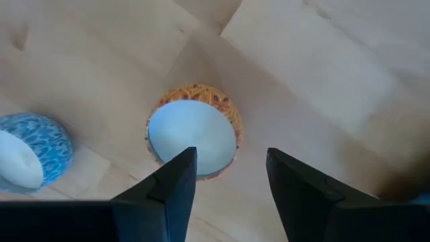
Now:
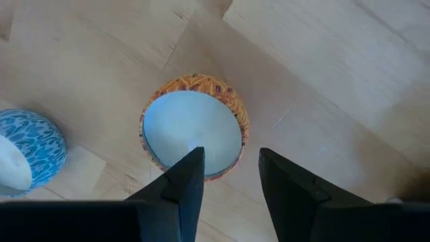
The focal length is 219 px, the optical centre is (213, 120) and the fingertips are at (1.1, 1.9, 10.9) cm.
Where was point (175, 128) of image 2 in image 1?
[178, 132]
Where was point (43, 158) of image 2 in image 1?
[53, 159]
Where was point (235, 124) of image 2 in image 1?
[230, 130]
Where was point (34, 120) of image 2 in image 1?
[45, 123]
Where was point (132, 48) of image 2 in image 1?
[138, 59]
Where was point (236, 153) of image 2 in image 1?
[231, 155]
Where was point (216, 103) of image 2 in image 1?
[214, 111]
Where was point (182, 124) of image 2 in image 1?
[183, 129]
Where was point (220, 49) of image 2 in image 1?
[218, 61]
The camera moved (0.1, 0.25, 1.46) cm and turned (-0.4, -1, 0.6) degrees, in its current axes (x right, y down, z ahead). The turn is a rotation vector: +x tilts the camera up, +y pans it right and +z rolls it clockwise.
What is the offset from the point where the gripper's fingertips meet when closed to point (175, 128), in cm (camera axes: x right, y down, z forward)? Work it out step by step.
Match in image 1: (178, 132)
Lens distortion: small
With the camera's turn undone = (178, 132) rotated by (0.4, 1, -0.6) degrees = (182, 131)
Shift in x = 182 - 175 = 7 px, too small to triangulate
Estimated depth ≈ 11.9 cm
Right of the camera = (x - centre x) * depth / focal length = (175 - 213) * 11.9 / 219 = -2.1 cm
Down from the camera = (y - centre y) * depth / focal length = (128 - 120) * 11.9 / 219 = 0.4 cm
From the fingertips = (right, down, depth) - fingertips = (-2.1, 0.4, 11.9) - (1.1, 1.9, 10.9) = (-3.2, -1.5, 1.0) cm
If I closed now, would that point be between the fingertips? maybe
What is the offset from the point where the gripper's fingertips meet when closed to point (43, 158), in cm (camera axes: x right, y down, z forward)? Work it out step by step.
Match in image 1: (53, 159)
Lens distortion: small
With the camera's turn undone = (53, 159) rotated by (0.4, 1, -0.6) degrees = (59, 159)
Shift in x = 59 - 43 = 16 px
Pixels from centre = 59 - 213 = -154 px
Depth = (focal length * move right - pixels from centre * move ahead) / shift = (219 * 0.1 - (-154) * 1.46) / 16 = (21.9 - (-224.84)) / 16 = 246.74 / 16 = 15.4 cm
Right of the camera ≈ -12.2 cm
Down from the camera ≈ 2.8 cm
From the fingertips = (right, down, depth) - fingertips = (-12.2, 2.8, 15.4) - (1.1, 1.9, 10.9) = (-13.3, 0.9, 4.5) cm
If I closed now, would that point be between the fingertips? no
